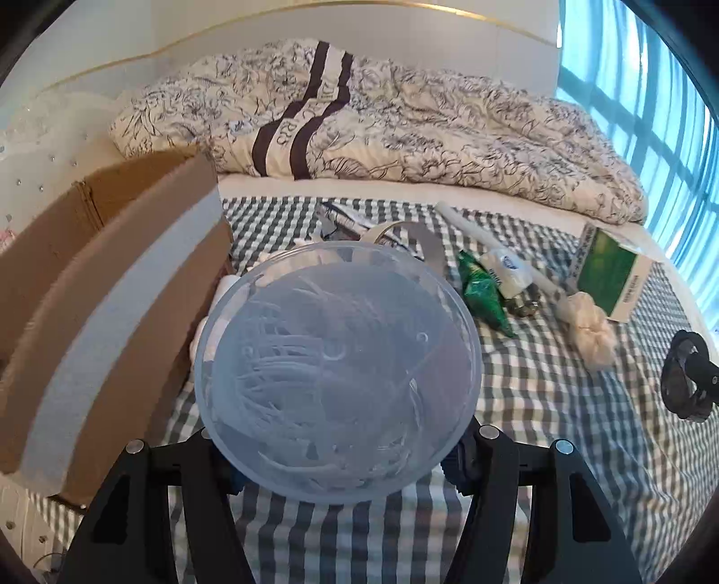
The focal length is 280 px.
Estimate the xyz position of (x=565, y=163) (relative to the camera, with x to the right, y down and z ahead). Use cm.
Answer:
(48.5, -32.1, 41.2)

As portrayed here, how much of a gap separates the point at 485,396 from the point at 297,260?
18.0cm

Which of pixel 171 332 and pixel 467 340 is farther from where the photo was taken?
pixel 171 332

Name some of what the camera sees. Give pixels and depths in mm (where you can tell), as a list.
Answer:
- green packet [483, 292]: 230 mm
- clear bowl [337, 368]
- cream scrunchie [588, 332]
- tissue pack [503, 269]: 232 mm
- cardboard box [112, 287]: 108 mm

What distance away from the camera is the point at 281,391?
72 millimetres

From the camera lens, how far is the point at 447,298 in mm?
79

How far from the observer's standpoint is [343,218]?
0.26 metres

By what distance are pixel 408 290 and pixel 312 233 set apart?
0.946ft

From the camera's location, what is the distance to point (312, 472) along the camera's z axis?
64 mm

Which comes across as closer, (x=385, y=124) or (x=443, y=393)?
(x=443, y=393)

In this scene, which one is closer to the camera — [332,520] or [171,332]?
[332,520]

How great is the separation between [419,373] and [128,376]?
158 mm

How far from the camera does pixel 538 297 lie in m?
0.26

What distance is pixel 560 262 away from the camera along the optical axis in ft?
1.00

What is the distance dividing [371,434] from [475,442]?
0.04 metres

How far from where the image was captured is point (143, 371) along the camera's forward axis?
0.441 ft

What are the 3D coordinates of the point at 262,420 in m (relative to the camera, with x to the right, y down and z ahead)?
(-0.024, 0.031, 0.069)

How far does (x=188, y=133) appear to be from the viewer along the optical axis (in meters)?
0.52
